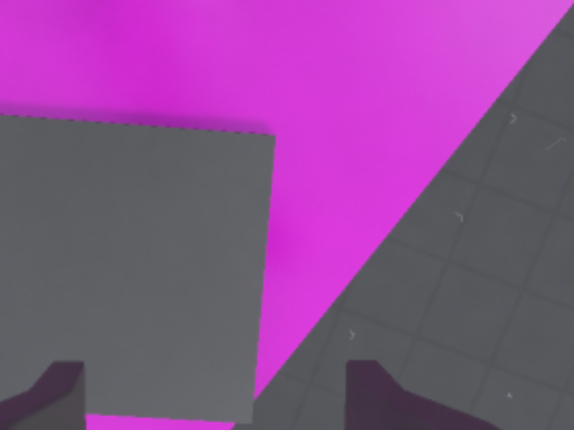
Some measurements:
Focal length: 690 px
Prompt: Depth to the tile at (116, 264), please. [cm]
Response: 23.0

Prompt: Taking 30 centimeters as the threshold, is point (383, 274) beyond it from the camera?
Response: Nope

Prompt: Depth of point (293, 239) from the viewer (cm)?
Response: 24.1

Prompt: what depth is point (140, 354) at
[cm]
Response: 23.7

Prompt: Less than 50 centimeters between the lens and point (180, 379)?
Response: Yep

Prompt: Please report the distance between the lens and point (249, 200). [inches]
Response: 9.2

